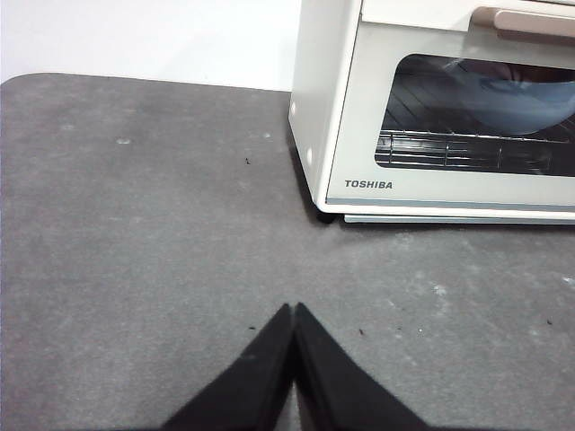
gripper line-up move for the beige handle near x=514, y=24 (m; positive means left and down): -0.134, -0.093
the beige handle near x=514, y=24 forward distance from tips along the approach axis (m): 0.172
